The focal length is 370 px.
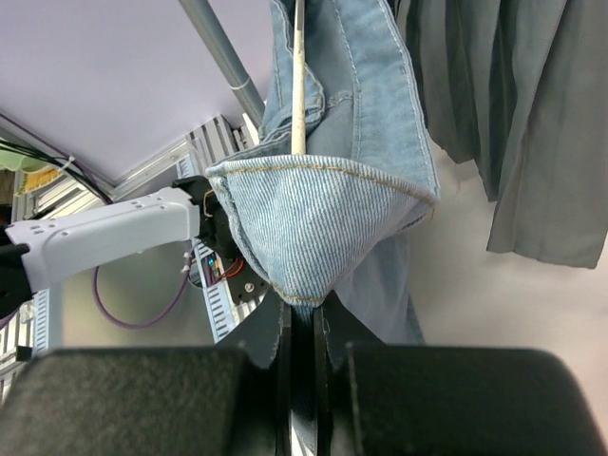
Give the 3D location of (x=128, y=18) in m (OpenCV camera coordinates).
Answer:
(-0.280, -0.334, 0.575)

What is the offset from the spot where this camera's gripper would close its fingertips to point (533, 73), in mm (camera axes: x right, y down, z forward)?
(148, -122, 89)

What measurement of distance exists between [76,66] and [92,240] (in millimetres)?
386

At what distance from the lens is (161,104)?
2.341ft

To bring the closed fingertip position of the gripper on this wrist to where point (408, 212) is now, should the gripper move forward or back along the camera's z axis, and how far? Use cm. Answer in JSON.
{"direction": "back", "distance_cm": 2.6}

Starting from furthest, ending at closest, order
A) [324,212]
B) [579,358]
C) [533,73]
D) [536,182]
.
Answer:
[579,358] → [536,182] → [533,73] → [324,212]

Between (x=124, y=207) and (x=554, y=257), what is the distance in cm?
45.5

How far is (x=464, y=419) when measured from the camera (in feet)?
0.10

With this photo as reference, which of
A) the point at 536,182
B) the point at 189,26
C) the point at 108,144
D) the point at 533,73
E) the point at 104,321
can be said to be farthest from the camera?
the point at 108,144

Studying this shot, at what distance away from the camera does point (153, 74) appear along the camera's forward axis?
66.2cm

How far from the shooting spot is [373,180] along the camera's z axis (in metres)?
0.11

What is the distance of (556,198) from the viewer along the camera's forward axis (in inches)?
12.14

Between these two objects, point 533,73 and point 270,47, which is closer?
point 533,73

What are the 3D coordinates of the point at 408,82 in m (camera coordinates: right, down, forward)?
(0.062, -0.093, 0.229)

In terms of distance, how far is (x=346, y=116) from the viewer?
0.22 meters

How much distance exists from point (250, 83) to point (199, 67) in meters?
0.36

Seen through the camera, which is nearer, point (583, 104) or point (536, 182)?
point (583, 104)

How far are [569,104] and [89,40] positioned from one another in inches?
25.83

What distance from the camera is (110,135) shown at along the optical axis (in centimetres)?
72.7

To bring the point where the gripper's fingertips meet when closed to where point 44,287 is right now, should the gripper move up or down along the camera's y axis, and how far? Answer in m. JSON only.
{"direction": "down", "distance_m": 0.035}

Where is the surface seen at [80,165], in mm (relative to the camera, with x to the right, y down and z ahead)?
(-456, -133, 739)

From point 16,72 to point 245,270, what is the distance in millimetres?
479

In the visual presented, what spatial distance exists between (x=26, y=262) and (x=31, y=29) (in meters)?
0.41

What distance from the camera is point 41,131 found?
2.192 ft

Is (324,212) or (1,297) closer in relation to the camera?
(324,212)

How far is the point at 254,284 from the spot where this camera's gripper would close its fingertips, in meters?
0.43

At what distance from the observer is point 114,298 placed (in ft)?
2.23
